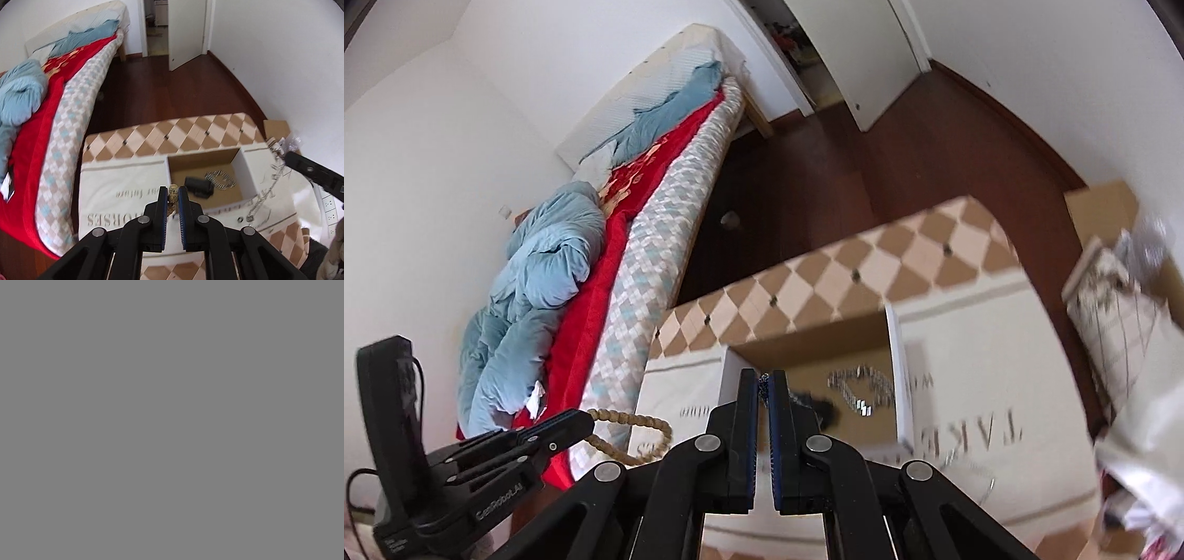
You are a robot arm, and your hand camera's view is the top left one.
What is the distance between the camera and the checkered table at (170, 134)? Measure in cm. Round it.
It's roughly 43 centimetres from the lens.

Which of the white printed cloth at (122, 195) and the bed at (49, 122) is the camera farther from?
The more distant is the bed.

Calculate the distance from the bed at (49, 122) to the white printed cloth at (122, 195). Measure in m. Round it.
About 0.41 metres apart.

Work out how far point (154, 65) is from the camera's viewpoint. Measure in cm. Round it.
Roughly 168 centimetres from the viewpoint.

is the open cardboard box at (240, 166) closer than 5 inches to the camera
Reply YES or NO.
NO

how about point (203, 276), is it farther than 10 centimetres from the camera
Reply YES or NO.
YES

